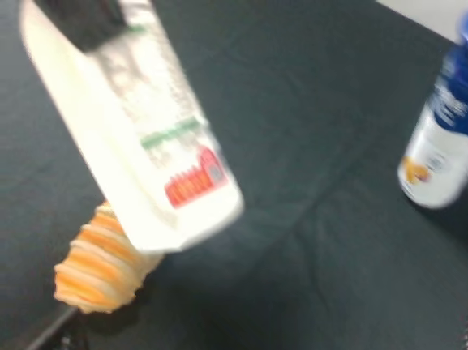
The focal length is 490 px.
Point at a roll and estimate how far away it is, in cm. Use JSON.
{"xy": [97, 267], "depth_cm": 36.2}
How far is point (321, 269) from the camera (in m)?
0.406
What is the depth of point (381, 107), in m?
0.493
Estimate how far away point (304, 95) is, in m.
0.499
